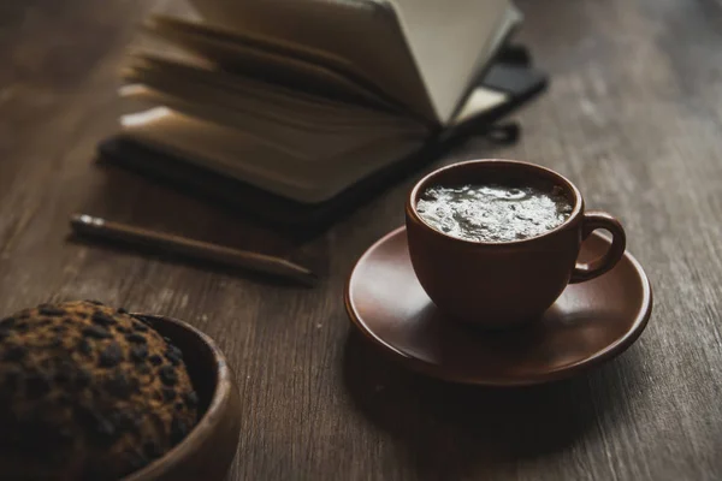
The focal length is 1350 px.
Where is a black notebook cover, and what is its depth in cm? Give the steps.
Location: (351, 197)
Edge pixels: (102, 161), (543, 89)
Apparent size = √((543 − 102)² + (161 − 89)²) = 447 px
Physical size ≈ 27.5 cm
Depth = focal length × physical size / apparent size = 1350 × 27.5 / 447 = 83.1 cm
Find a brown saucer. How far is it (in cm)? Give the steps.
Location: (497, 352)
Edge pixels: (348, 312), (644, 326)
Apparent size = √((644 − 348)² + (326 − 312)²) = 296 px
Physical size ≈ 13.8 cm
Depth = focal length × physical size / apparent size = 1350 × 13.8 / 296 = 62.9 cm
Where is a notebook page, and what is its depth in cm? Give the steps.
Location: (261, 155)
Edge pixels: (124, 131), (413, 150)
Apparent size = √((413 − 124)² + (150 − 131)²) = 290 px
Physical size ≈ 17.6 cm
Depth = focal length × physical size / apparent size = 1350 × 17.6 / 290 = 81.9 cm
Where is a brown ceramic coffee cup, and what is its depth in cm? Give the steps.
Location: (512, 262)
Edge pixels: (410, 257), (625, 243)
Apparent size = √((625 − 410)² + (257 − 243)²) = 215 px
Physical size ≈ 9.7 cm
Depth = focal length × physical size / apparent size = 1350 × 9.7 / 215 = 60.9 cm
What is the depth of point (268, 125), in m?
0.81
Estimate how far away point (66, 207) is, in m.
0.81
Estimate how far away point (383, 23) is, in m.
0.75
